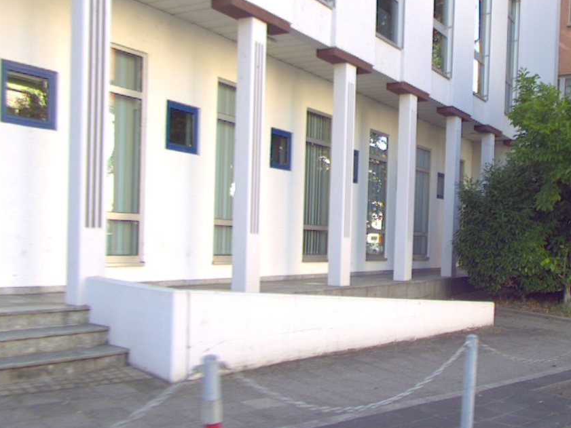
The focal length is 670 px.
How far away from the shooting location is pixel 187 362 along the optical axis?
6.15m

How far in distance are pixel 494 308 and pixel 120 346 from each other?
842 cm

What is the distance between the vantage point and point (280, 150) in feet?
40.5

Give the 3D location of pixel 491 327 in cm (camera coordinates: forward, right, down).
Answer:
(1043, 331, 175)

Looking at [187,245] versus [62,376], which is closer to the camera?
[62,376]

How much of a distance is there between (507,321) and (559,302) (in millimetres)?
2354

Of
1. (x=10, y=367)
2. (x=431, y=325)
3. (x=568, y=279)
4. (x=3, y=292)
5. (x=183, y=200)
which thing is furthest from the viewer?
(x=568, y=279)

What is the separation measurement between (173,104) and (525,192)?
6874 millimetres

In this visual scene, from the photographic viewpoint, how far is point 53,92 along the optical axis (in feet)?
27.4

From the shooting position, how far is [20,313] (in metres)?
6.51

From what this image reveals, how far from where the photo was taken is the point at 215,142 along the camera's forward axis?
10.4 m

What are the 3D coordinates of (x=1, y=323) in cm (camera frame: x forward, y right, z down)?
(638, -253, 96)

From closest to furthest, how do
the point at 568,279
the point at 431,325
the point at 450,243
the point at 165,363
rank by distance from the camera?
the point at 165,363 → the point at 431,325 → the point at 568,279 → the point at 450,243

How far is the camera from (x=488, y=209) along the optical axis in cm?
1260

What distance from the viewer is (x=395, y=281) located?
11980 millimetres

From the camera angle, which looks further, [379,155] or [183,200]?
[379,155]

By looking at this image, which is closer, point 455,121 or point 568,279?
point 568,279

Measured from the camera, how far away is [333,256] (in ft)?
35.9

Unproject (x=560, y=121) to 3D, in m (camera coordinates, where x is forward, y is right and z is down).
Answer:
(10.85, 4.58, -1.50)

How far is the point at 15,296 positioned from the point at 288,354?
3065mm

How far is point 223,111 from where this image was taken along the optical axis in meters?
10.6

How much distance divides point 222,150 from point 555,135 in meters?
5.49

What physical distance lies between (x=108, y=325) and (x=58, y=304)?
65 cm
